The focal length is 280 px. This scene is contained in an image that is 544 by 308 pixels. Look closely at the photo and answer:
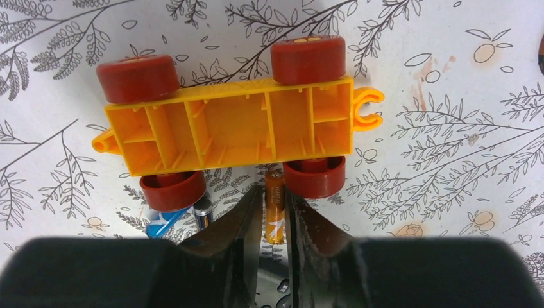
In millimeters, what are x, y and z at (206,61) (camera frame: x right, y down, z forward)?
(-30, -42, 120)

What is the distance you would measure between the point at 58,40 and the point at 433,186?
0.194m

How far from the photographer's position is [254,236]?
115mm

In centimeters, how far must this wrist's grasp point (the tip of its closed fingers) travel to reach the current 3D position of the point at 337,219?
4.3

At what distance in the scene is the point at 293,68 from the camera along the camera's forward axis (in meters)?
0.097

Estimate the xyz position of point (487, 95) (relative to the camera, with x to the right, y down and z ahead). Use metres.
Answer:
(0.100, -0.029, 0.129)

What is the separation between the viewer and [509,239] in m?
0.171

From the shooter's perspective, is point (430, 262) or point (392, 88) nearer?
point (430, 262)

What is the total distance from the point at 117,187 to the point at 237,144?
77 mm

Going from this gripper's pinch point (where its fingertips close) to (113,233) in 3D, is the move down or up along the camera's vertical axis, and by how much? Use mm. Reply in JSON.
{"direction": "down", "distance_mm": 27}

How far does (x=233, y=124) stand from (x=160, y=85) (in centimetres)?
3.3

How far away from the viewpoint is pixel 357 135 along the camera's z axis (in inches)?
5.41

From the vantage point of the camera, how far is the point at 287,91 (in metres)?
0.107

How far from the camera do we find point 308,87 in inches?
4.00

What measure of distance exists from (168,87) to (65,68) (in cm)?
5.8

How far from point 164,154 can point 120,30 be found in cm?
5.5

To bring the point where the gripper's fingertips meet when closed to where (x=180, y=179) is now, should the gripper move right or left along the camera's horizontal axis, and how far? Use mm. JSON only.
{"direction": "left", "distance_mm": 40}

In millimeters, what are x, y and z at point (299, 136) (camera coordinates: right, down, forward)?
(11, -8, 117)

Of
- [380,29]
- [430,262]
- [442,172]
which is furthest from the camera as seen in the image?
[442,172]

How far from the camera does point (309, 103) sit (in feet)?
0.349

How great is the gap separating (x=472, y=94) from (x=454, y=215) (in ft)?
0.240

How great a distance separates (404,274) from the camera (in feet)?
0.103

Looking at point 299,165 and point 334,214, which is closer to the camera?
point 299,165

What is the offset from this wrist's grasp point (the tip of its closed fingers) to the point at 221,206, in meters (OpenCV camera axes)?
(-0.029, 0.010, 0.007)

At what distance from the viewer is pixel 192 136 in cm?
11.0

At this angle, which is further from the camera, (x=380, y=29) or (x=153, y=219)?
(x=153, y=219)

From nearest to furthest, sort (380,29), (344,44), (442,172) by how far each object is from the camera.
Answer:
(344,44), (380,29), (442,172)
